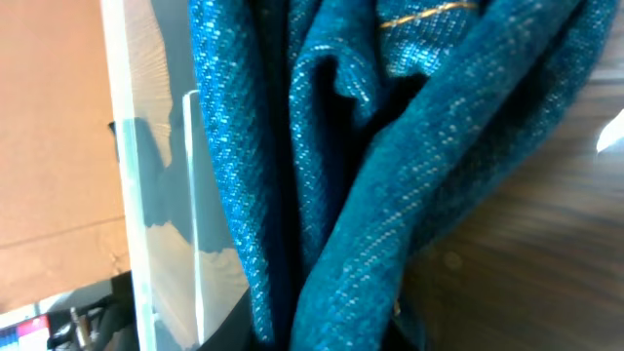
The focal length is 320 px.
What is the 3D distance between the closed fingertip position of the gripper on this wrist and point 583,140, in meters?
0.138

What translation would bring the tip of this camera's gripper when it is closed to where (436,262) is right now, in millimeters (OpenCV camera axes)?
(79, 20, 101)

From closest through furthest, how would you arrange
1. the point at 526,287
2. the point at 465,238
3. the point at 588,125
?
the point at 588,125, the point at 526,287, the point at 465,238

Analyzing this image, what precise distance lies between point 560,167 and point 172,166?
8.25 inches

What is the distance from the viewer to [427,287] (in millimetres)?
201

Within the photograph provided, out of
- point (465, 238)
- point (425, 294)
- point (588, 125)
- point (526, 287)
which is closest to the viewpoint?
point (588, 125)

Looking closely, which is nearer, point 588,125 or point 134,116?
point 588,125

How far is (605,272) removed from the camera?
13.8cm

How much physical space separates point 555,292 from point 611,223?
4.1 cm

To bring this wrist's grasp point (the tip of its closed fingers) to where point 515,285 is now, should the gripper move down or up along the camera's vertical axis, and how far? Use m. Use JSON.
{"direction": "down", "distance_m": 0.024}

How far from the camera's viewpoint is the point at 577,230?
0.471ft

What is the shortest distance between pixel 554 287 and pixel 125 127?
244mm

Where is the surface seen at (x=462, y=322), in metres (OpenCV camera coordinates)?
(0.092, 0.089, 0.188)

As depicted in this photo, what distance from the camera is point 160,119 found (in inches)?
7.52

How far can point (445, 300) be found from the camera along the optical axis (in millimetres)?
194

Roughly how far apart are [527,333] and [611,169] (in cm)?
9.2

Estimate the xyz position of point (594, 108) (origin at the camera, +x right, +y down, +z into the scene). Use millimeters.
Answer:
(122, -28, 134)

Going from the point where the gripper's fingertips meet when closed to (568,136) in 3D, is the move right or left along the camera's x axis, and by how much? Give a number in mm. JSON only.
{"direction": "right", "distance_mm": 118}

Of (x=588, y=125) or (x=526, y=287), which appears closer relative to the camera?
(x=588, y=125)

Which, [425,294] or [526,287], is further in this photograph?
[425,294]

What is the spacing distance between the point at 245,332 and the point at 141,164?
0.160 m

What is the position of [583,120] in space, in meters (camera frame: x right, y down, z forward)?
(0.121, -0.024, 0.138)

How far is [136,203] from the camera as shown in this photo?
7.49 inches

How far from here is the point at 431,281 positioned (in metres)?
0.199

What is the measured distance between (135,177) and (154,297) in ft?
0.266

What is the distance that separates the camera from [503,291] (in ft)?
0.555

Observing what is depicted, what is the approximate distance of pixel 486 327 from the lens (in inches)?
7.02
